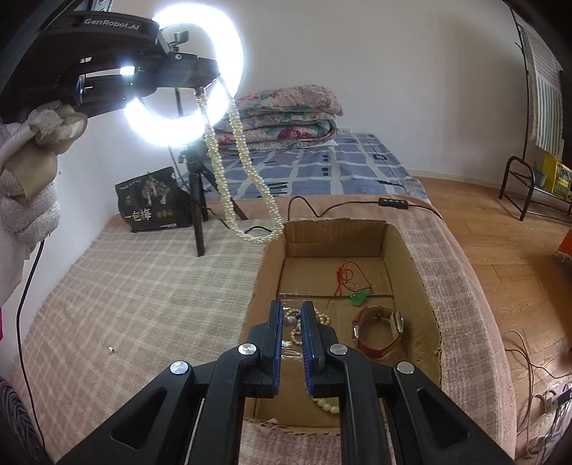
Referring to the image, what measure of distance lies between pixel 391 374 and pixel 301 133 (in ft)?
3.563

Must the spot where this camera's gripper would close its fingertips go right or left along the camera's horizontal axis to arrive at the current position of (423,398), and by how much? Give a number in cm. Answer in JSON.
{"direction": "right", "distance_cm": 4.1}

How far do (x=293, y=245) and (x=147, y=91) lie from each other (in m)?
0.279

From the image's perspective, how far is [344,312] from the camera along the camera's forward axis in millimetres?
253

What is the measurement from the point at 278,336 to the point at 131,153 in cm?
93.0

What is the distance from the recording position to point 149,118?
292 millimetres

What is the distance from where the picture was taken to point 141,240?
1.541ft

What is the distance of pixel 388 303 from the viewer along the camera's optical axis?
25.2 cm

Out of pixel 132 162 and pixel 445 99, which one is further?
pixel 445 99

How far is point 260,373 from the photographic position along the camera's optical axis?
2.64 inches

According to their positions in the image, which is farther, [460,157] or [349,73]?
[460,157]

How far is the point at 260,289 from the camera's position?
0.233 metres

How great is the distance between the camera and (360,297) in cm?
26.0

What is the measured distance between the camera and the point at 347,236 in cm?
31.5

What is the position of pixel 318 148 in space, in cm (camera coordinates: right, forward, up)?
(14.7, 96.4, 47.4)

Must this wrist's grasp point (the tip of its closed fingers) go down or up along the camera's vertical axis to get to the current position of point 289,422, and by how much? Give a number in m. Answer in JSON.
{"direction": "down", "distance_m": 0.125}

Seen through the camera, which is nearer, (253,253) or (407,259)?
(407,259)

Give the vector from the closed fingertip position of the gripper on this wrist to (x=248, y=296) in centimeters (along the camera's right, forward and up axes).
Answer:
(-5.6, 17.0, -3.1)

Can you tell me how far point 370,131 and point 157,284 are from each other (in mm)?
1513

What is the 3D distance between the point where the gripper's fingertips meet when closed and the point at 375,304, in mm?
169

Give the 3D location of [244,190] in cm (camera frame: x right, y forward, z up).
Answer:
(-13.4, 65.4, 18.0)

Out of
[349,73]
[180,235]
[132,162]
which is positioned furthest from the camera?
[349,73]

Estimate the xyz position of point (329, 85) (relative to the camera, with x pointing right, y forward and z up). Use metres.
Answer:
(0.271, 1.140, 1.070)

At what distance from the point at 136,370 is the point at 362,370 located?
296mm

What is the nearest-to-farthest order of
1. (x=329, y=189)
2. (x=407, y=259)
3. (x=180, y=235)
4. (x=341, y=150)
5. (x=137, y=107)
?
(x=407, y=259) < (x=137, y=107) < (x=180, y=235) < (x=329, y=189) < (x=341, y=150)

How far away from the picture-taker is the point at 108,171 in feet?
1.824

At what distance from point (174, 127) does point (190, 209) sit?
226 mm
